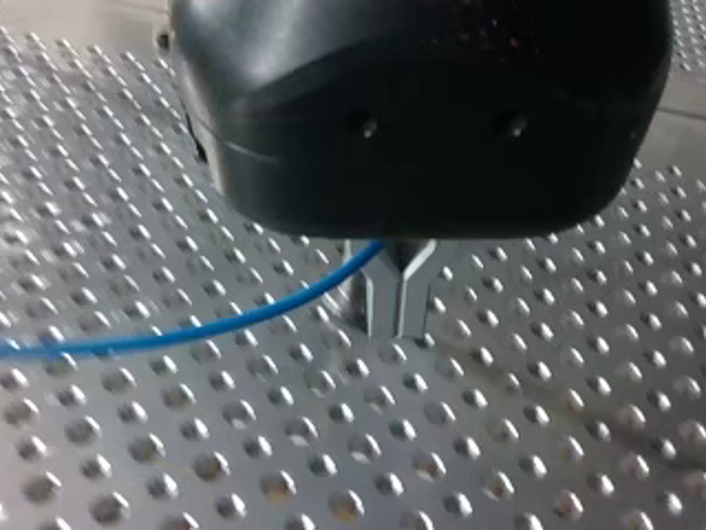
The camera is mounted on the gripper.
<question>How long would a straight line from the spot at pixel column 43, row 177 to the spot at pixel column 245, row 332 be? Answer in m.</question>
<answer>0.127 m</answer>
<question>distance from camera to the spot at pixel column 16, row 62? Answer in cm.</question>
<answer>36.5 cm</answer>
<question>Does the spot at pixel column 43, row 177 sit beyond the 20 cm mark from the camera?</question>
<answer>yes</answer>
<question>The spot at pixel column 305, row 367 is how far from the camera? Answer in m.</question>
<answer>0.222 m</answer>
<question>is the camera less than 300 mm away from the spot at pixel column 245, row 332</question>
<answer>yes</answer>
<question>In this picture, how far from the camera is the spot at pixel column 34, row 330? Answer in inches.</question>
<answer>8.8 in</answer>
